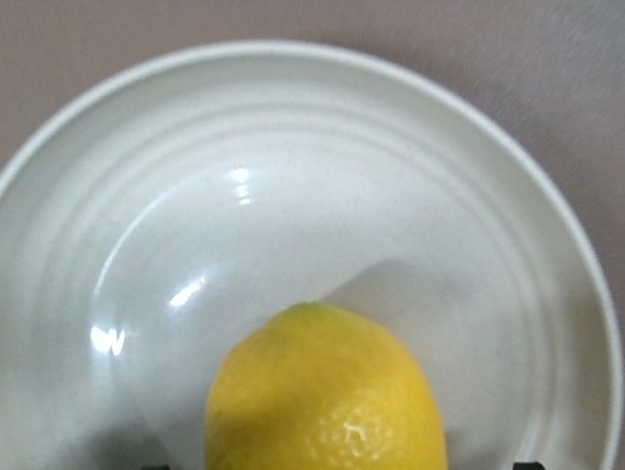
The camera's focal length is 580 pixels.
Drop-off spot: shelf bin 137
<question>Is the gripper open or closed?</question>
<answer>The gripper is open.</answer>
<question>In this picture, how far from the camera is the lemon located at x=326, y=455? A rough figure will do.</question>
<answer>~13 cm</answer>
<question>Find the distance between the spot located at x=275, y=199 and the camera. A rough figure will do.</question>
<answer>~18 cm</answer>
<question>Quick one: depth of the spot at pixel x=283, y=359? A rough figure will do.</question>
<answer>~14 cm</answer>
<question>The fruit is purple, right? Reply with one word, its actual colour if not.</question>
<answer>Yellow</answer>
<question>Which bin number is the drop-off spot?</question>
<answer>Bin 137</answer>
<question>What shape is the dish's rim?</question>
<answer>The dish's rim is round.</answer>
